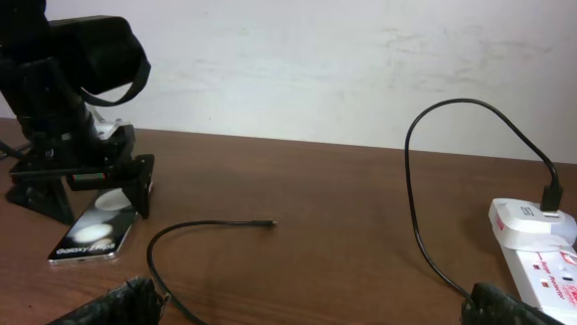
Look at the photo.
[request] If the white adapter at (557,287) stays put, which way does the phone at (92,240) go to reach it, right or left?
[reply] right
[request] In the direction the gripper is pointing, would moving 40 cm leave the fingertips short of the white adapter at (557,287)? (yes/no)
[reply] no
